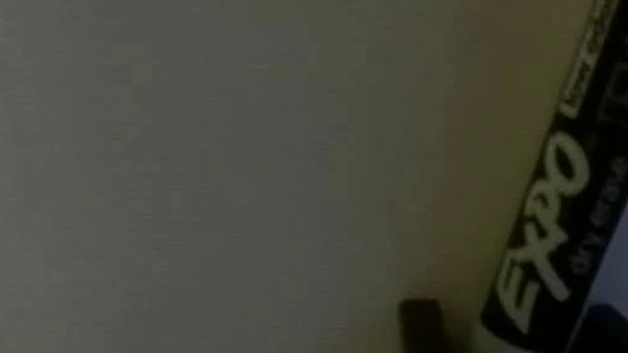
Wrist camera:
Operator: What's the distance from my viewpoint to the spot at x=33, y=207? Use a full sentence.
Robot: From the viewpoint of this photo, the spot at x=33, y=207 is 170 mm away.
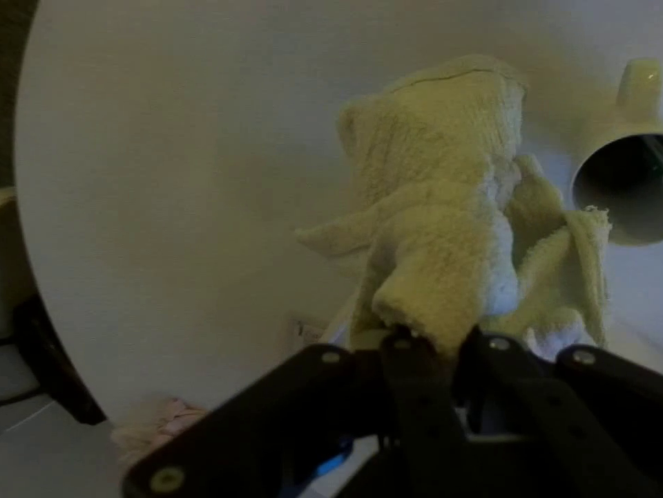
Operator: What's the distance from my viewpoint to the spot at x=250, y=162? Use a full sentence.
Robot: From the viewpoint of this photo, the spot at x=250, y=162 is 547 mm away.
